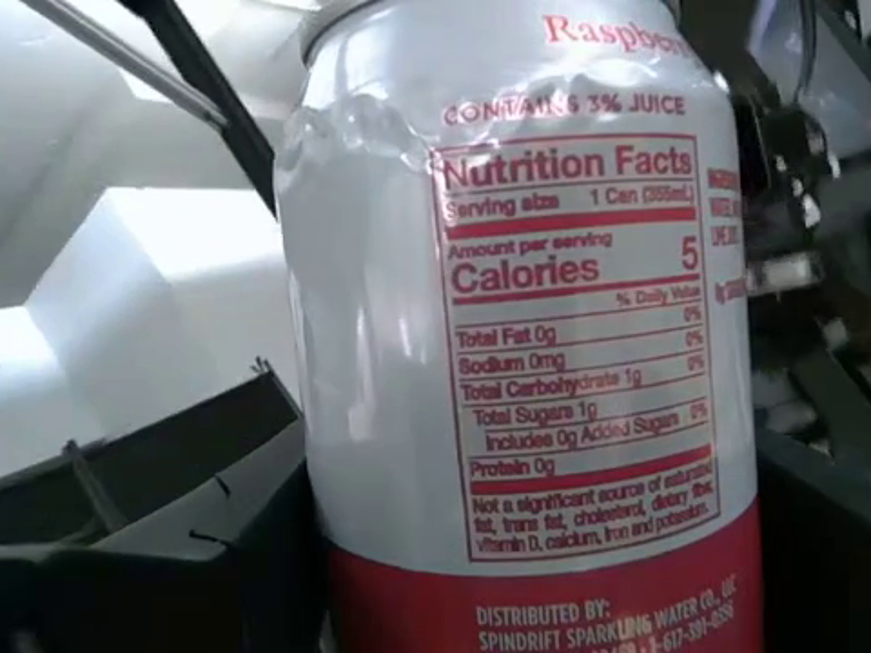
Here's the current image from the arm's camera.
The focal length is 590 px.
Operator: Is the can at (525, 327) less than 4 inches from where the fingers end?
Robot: yes
